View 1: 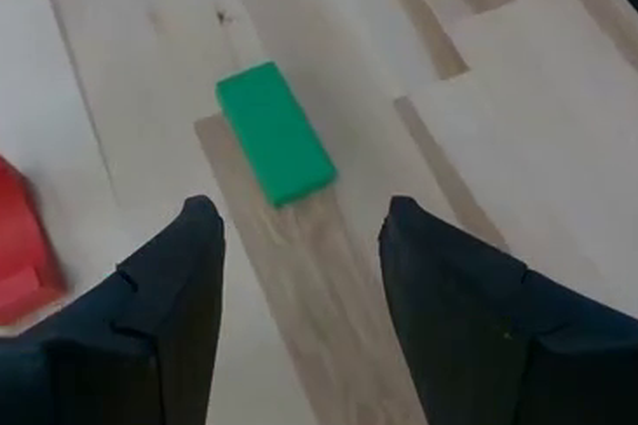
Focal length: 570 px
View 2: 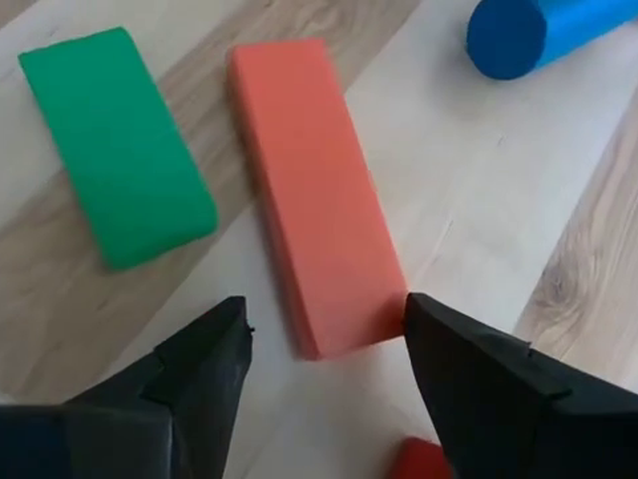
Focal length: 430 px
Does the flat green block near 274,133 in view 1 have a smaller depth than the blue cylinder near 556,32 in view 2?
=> no
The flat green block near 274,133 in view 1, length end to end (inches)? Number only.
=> 2.5
